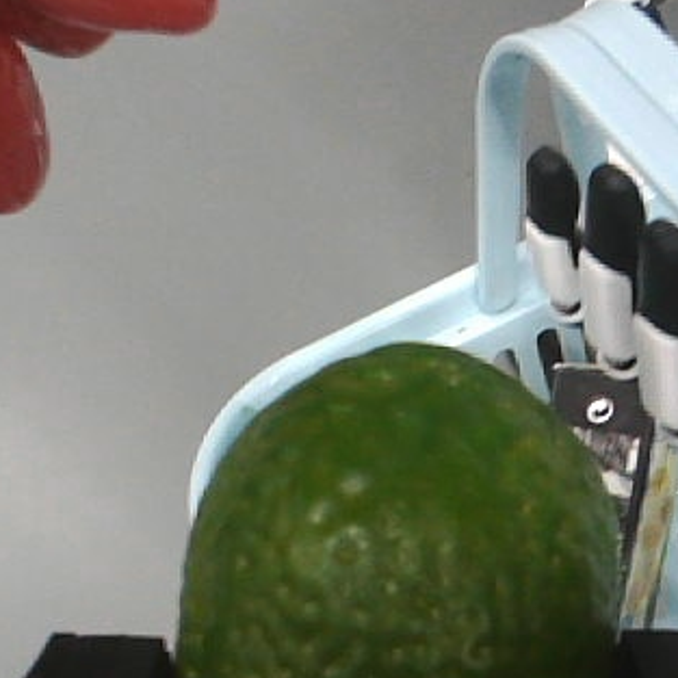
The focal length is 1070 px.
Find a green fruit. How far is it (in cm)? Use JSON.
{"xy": [395, 633], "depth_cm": 10.0}
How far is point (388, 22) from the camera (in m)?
1.321
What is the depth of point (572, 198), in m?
0.277
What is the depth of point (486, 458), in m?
0.108
